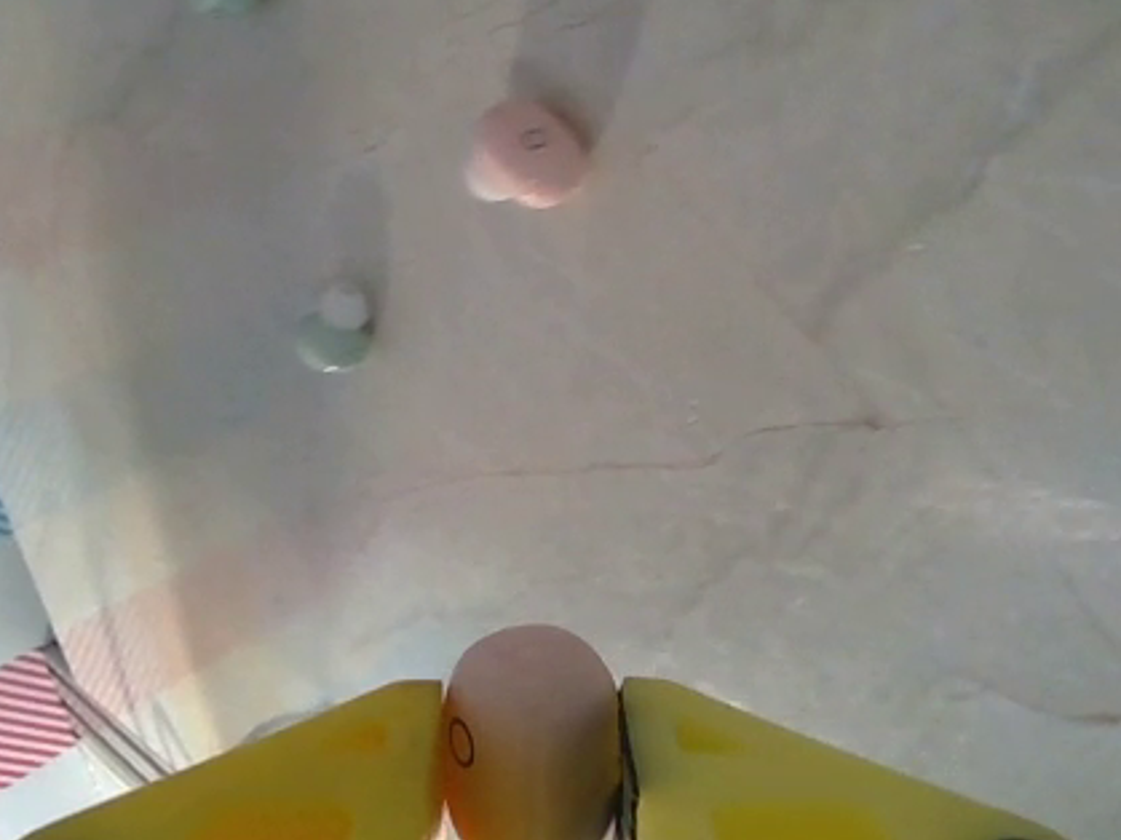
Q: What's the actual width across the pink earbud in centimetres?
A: 2.0
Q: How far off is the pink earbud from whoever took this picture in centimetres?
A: 18.4
